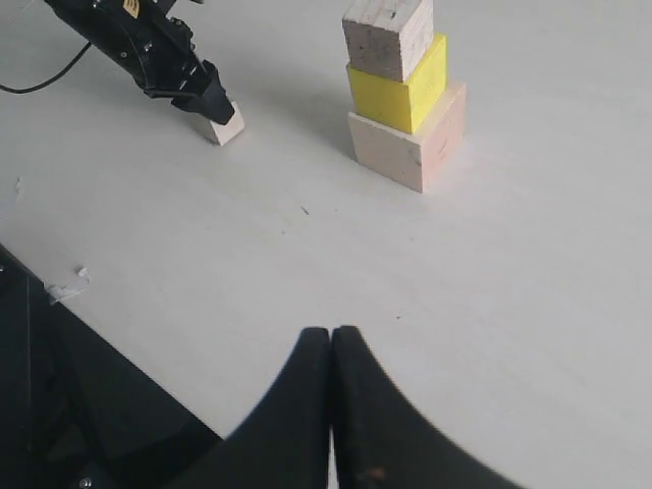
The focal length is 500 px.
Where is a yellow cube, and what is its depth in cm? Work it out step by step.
Pixel: (399, 106)
Opposite edges: (355, 108), (446, 76)
Span in the image = √((446 − 355)² + (108 − 76)²) = 96 px
Real span ≈ 8.2 cm
Depth = focal length × real span / span in the image = 500 × 8.2 / 96 = 42.7 cm
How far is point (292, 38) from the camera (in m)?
0.652
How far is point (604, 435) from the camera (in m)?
0.369
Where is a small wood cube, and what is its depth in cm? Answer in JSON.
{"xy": [388, 33], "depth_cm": 35.8}
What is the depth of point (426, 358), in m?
0.422
